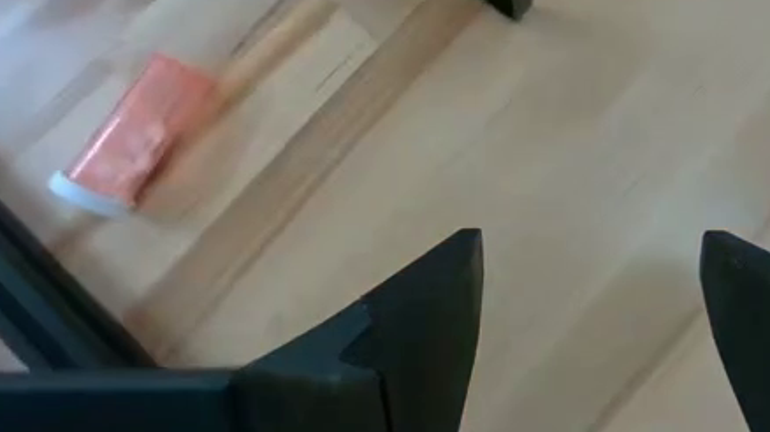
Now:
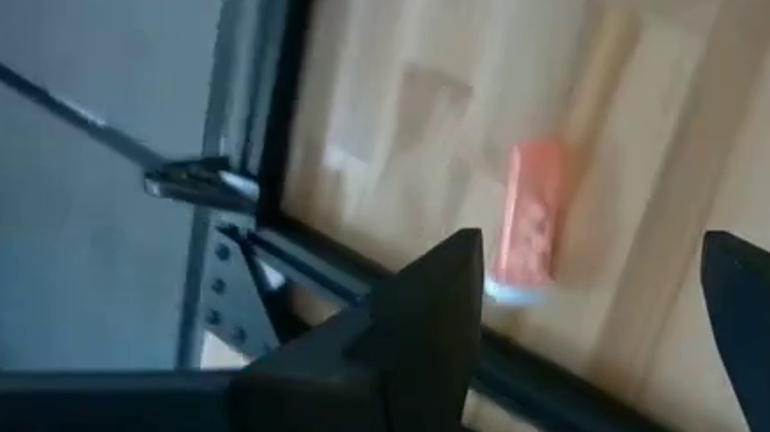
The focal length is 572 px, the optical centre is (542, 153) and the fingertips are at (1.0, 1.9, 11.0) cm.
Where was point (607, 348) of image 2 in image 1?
[161, 294]
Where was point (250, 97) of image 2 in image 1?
out of view
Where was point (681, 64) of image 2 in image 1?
[351, 56]
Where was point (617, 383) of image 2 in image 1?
[154, 332]
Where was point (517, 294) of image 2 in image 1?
[88, 204]
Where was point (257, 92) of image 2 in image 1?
out of view
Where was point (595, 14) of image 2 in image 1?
out of view
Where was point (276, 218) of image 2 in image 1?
out of view
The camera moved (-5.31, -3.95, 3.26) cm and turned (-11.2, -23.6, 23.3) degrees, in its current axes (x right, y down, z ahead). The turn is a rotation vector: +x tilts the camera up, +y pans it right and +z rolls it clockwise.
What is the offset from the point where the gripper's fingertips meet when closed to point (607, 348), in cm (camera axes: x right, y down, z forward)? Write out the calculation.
Match in image 1: (161, 294)
Lens distortion: small
With the camera's turn undone = (161, 294) rotated by (11.2, 23.6, -23.3) degrees = (492, 241)
Disparity in x = 492 - 607 = -115 px
Pixels from centre = 492 - 542 = -50 px
Depth = (focal length · move right - pixels from centre · move ahead) / disparity = (572 · (-5.31) - (-50) · 3.26) / (-115) = (-3037.32 - (-163)) / (-115) = -2874.32 / (-115) = 25.0 cm
Right of the camera = (x - centre x) · depth / focal length = (607 - 542) · 25.0 / 572 = 2.8 cm
Down from the camera = (y - centre y) · depth / focal length = (348 - 153) · 25.0 / 572 = 8.5 cm
From the fingertips = (right, down, depth) - fingertips = (2.8, 8.5, 25.0) - (1.0, 1.9, 11.0) = (1.8, 6.6, 14.0) cm
Would closing now pinch that exact spot? no
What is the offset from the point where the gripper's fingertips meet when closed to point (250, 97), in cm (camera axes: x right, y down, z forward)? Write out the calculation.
Match in image 1: out of view, so can't triangulate
Depth ≈ 29.1 cm
Right of the camera ≈ -15.0 cm
Down from the camera ≈ -2.9 cm
From the fingertips = (right, down, depth) - fingertips = (-15.0, -2.9, 29.1) - (1.0, 1.9, 11.0) = (-16.0, -4.8, 18.1) cm
Would closing now pinch that exact spot? no
